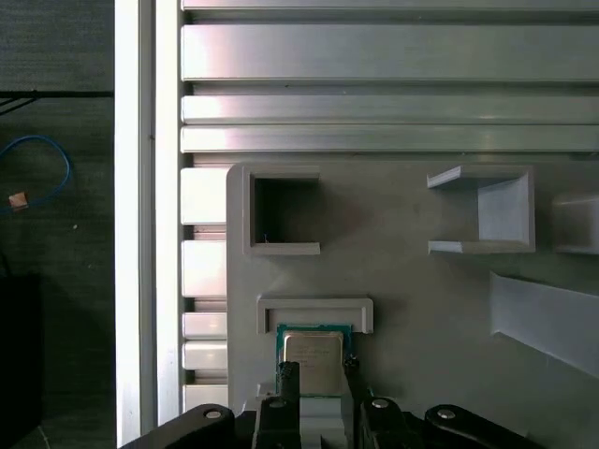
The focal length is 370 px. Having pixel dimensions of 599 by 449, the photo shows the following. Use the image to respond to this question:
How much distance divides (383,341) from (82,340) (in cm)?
110.2

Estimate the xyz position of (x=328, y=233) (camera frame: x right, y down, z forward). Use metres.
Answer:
(0.016, 0.002, 0.198)

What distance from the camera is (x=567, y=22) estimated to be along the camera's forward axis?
0.684 feet

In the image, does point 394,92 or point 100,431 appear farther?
point 100,431

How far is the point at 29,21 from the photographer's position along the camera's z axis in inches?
41.82

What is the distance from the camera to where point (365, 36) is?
0.673ft

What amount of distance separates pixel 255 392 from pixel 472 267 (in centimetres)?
13.3

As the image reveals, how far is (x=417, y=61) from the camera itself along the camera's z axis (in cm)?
20.5

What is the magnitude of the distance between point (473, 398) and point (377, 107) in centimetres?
16.8

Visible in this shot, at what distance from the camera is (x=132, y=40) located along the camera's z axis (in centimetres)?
20.4

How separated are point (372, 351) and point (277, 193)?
9.8 cm

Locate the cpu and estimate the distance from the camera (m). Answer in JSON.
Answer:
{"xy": [313, 348], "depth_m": 0.183}

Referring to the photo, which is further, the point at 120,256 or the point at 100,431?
the point at 100,431

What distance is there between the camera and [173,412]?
20.3 cm

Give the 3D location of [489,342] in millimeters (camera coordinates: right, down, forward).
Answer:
(102, 62, 198)

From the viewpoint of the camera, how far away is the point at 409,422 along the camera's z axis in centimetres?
10.4

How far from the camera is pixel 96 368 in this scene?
3.412ft

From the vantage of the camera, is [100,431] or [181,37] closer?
[181,37]
